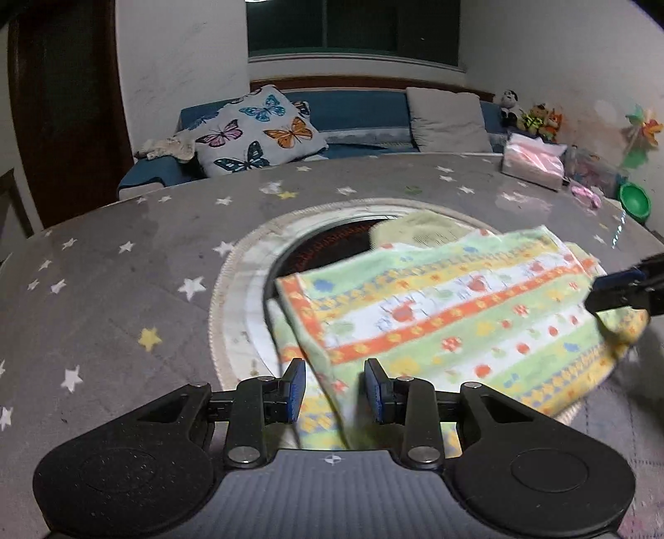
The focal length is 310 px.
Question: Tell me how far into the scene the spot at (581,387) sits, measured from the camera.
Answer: 5.6 in

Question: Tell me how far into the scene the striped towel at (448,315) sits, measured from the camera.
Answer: 7.5 in

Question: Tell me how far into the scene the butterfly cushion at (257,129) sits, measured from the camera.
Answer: 49.6 in

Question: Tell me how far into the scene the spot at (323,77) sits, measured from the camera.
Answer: 68.0 in

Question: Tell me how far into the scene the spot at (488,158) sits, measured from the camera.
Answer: 22.2 in

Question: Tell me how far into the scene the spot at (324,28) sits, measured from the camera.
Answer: 71.8 in

